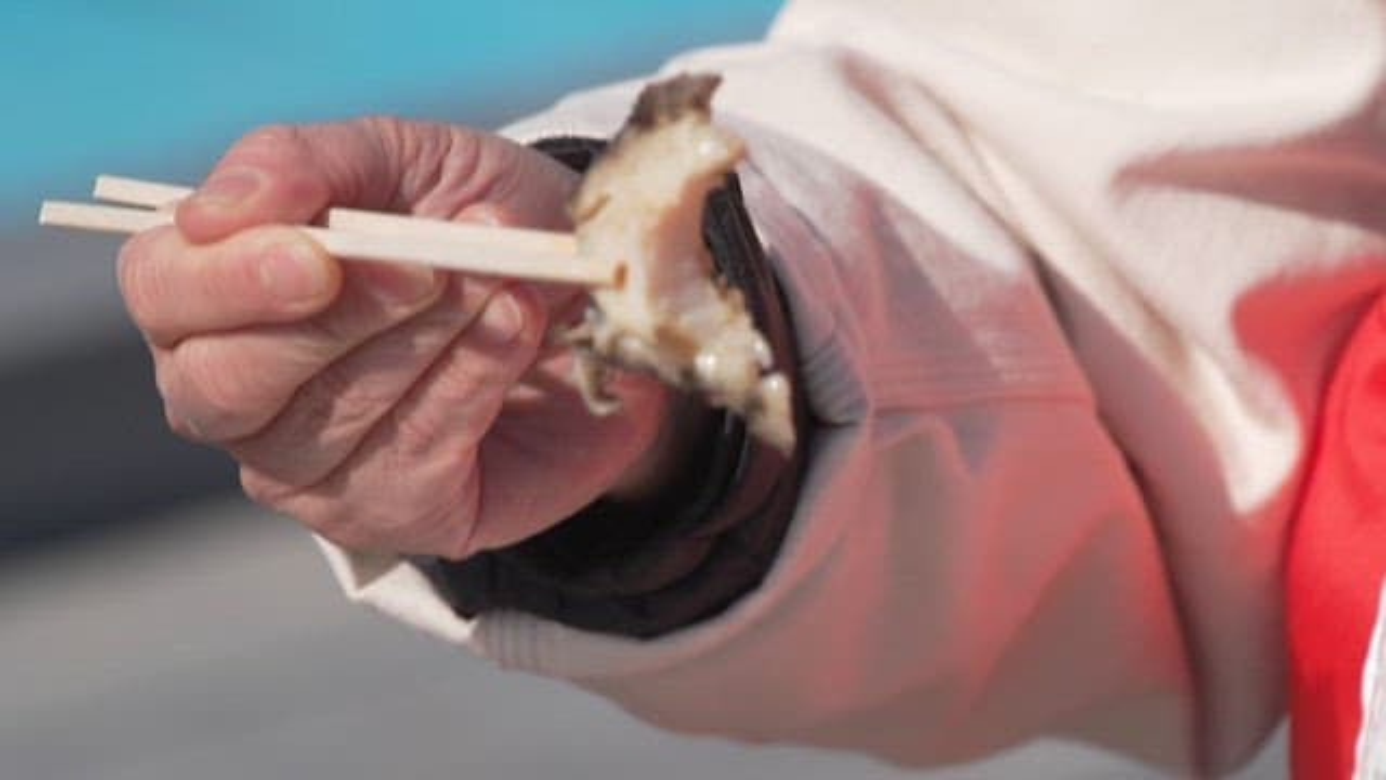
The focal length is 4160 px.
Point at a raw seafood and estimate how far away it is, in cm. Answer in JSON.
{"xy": [672, 267], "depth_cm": 116.9}
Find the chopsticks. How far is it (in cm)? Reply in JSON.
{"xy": [360, 237], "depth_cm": 114.4}
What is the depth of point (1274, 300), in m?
1.437
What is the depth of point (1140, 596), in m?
1.475
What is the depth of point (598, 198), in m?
1.166
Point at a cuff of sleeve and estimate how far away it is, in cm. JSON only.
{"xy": [676, 523], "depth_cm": 133.3}
